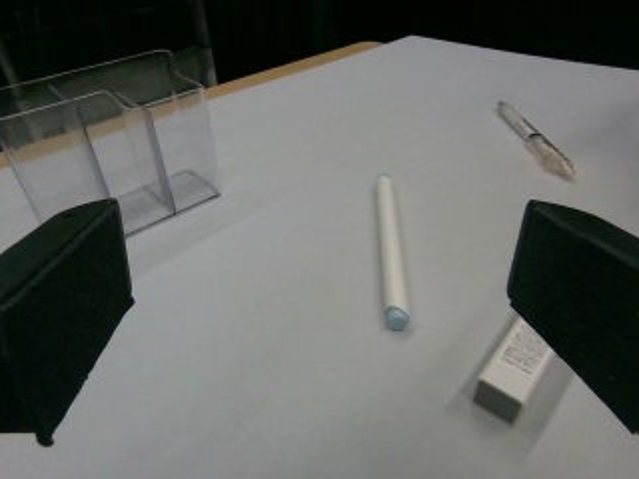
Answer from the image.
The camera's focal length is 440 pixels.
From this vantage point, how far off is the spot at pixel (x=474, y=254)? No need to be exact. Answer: Roughly 0.28 metres.
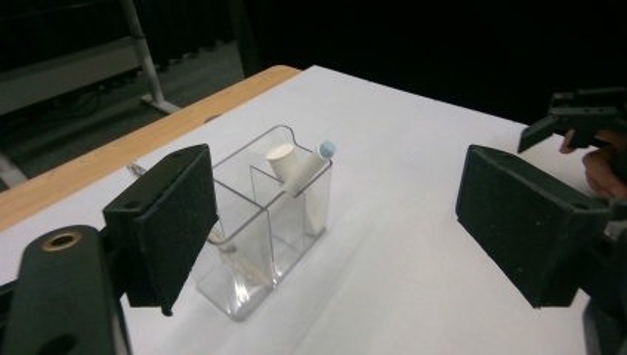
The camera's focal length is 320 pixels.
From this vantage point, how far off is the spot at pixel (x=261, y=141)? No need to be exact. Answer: Roughly 0.28 metres.
